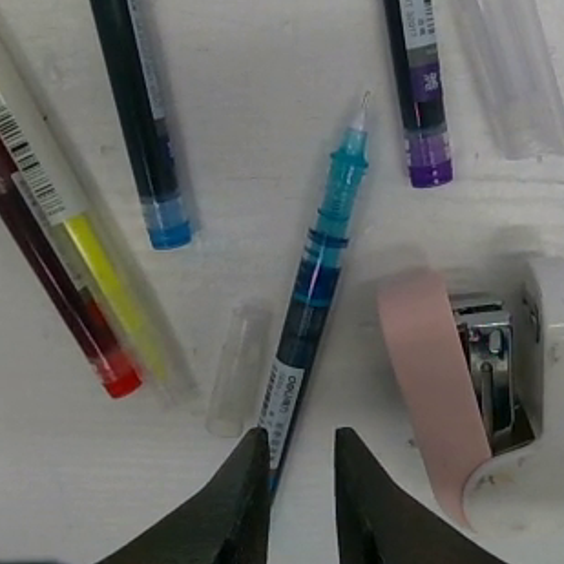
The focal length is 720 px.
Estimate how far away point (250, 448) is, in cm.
14.1
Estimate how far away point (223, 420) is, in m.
0.189
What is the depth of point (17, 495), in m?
0.201
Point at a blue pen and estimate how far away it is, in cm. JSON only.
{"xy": [318, 276], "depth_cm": 16.4}
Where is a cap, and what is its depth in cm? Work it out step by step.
Location: (501, 24)
Edges: (476, 67), (546, 48)
Size in pixels = sqrt((546 - 476)^2 + (67 - 48)^2) = 73 px
True size: about 1.5 cm
Distance from the camera = focal length * true size / size in pixels = 720 * 1.5 / 73 = 14.8 cm
